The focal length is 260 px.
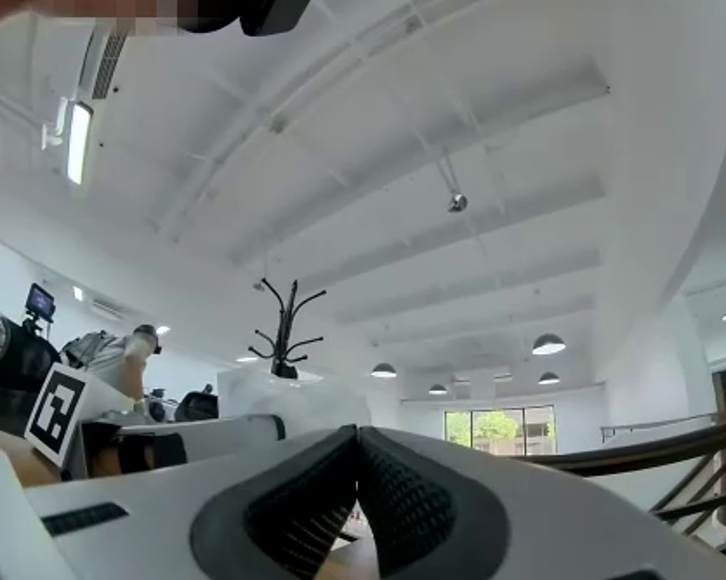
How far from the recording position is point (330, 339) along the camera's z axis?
7.619m

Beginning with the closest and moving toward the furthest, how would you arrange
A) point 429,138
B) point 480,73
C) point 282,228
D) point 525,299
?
point 480,73
point 429,138
point 282,228
point 525,299

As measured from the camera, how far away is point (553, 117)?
2.327 metres

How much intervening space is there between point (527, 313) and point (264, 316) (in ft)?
23.147

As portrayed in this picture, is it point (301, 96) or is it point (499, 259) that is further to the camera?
point (499, 259)

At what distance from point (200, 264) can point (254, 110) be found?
13.246 feet

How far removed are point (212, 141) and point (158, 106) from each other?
0.872m

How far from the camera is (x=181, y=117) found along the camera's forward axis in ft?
8.667

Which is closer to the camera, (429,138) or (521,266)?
(429,138)

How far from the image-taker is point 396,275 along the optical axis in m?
5.793

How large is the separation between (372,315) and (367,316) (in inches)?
6.52

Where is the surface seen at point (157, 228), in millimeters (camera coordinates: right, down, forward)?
(-4108, -1265, 4395)

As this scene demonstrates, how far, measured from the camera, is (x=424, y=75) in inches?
92.62

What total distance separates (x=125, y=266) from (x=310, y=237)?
503.0 centimetres

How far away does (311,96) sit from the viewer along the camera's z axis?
244.4cm

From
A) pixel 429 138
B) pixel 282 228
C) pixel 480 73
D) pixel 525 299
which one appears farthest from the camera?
pixel 525 299

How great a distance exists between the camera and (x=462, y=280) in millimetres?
5716

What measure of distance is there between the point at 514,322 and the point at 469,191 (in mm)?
4303

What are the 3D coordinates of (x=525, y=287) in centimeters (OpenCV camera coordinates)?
(362.3, -7.3, 538.2)

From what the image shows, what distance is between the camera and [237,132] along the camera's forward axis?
2.776 meters

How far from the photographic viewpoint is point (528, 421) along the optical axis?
24.425ft

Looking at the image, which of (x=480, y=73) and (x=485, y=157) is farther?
(x=485, y=157)

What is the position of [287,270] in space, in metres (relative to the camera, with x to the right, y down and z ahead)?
(-1.752, -0.468, 5.963)
